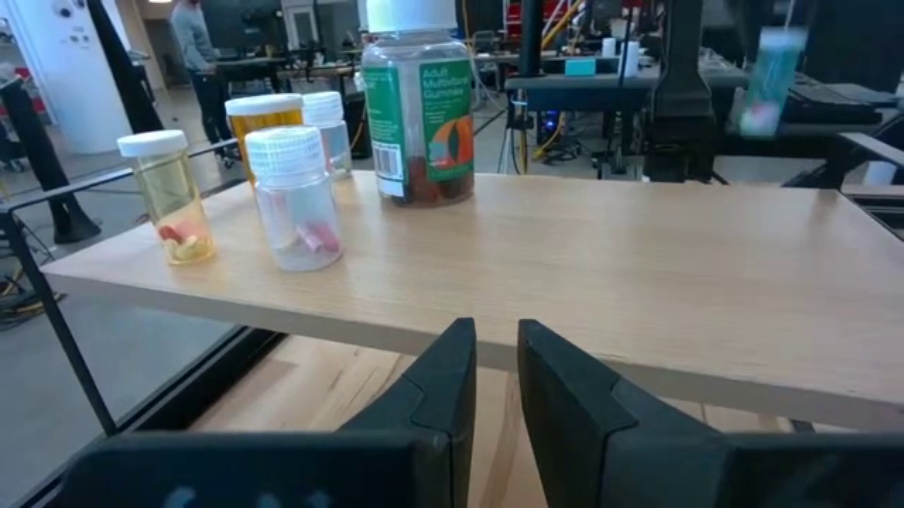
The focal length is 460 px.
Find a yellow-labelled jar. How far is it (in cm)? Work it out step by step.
Position in the image: (167, 185)
Edges: (150, 133), (184, 263)
Apparent size = √((184 - 150)² + (263 - 133)²) = 134 px
Actual size ≈ 6.3 cm
Distance = focal length · actual size / apparent size = 460 · 6.3 / 134 = 21.6 cm
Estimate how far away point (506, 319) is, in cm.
16.6
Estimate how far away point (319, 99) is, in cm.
32.2
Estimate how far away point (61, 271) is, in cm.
22.5
